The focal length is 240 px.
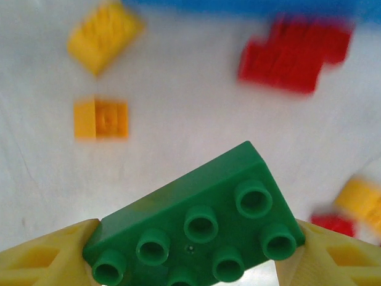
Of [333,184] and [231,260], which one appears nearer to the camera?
[231,260]

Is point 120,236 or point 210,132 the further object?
point 210,132

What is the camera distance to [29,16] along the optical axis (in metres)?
0.200

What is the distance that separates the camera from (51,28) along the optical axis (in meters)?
0.202

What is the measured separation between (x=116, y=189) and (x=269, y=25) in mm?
200

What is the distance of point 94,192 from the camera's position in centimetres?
20.6

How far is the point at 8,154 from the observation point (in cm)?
19.9

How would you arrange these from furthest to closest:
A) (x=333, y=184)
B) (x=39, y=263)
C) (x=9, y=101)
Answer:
(x=333, y=184)
(x=9, y=101)
(x=39, y=263)

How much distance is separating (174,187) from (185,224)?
0.71 inches

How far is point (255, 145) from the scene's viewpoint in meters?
0.220

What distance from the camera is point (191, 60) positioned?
0.701ft

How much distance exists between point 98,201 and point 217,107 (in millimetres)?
131

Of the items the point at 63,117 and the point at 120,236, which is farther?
the point at 63,117

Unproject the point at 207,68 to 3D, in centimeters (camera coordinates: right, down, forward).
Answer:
(1.5, -6.6, 21.5)

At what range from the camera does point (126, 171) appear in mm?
209

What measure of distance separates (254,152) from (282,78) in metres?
0.146

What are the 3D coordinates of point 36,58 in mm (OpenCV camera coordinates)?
(-129, -71, 201)

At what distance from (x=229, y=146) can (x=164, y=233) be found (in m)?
0.150

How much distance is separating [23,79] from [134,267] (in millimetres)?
195

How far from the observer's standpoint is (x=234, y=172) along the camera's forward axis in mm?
72

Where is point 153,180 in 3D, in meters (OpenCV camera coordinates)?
(-0.032, 0.033, 0.211)

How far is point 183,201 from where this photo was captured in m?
0.073

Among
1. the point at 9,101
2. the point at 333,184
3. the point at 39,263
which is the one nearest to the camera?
the point at 39,263
